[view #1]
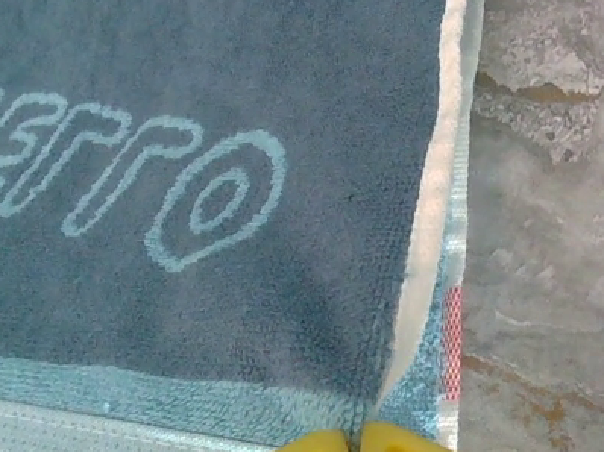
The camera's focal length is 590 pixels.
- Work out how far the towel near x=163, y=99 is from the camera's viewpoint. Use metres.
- 0.187 meters.
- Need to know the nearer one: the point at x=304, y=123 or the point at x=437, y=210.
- The point at x=437, y=210.
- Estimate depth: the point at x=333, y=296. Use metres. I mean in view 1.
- 0.135 meters.
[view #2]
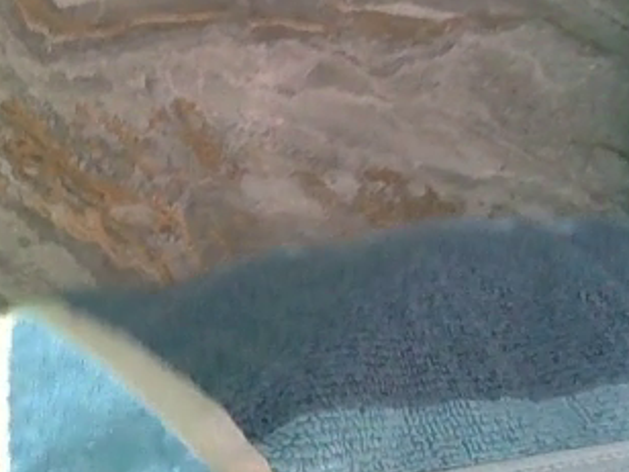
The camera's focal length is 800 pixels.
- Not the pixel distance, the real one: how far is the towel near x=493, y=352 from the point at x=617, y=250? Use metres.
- 0.068 meters.
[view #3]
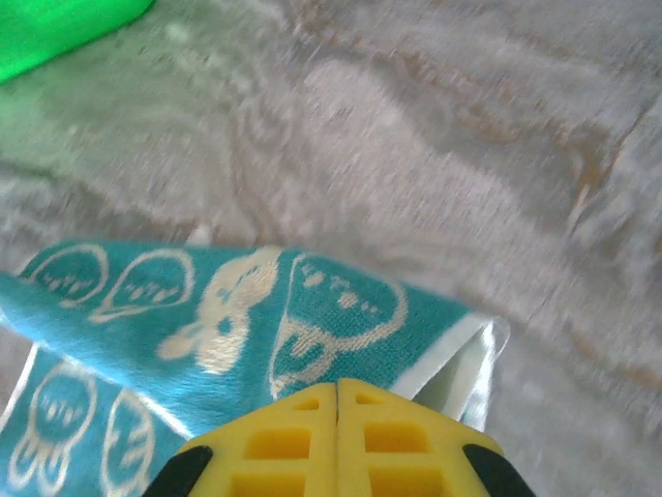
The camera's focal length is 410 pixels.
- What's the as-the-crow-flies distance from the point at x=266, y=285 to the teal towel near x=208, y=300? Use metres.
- 0.033 meters.
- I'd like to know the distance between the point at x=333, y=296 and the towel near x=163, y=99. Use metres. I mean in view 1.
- 0.091 meters.
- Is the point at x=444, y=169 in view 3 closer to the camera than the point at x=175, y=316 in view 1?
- Nope.
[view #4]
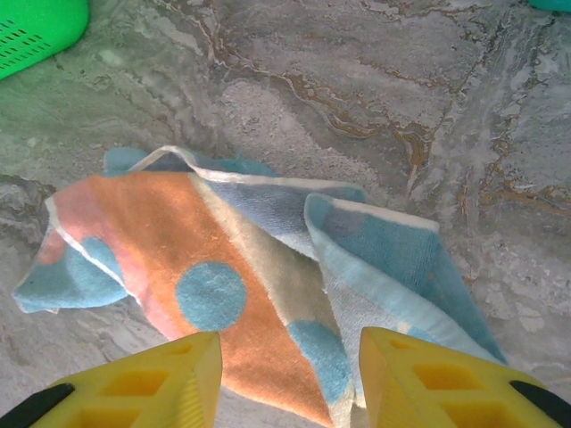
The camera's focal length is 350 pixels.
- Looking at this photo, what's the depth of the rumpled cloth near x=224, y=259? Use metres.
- 0.225 meters.
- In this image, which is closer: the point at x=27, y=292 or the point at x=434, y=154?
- The point at x=434, y=154.
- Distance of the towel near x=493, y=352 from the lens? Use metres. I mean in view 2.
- 0.152 meters.
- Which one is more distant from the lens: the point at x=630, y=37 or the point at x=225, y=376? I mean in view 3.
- The point at x=630, y=37.
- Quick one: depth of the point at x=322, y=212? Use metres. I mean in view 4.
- 0.194 meters.
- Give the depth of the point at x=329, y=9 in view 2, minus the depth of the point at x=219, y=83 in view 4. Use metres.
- 0.069 meters.
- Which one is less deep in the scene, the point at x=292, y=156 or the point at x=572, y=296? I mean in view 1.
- The point at x=572, y=296.
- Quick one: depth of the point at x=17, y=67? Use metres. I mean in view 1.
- 0.220 meters.
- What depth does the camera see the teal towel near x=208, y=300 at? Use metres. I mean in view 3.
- 0.176 meters.
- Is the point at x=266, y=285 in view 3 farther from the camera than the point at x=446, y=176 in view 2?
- Nope.
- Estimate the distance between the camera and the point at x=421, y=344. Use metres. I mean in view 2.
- 0.147 meters.
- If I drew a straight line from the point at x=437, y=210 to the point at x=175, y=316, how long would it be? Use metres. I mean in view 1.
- 0.070 meters.
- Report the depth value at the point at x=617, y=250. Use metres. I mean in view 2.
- 0.203 meters.
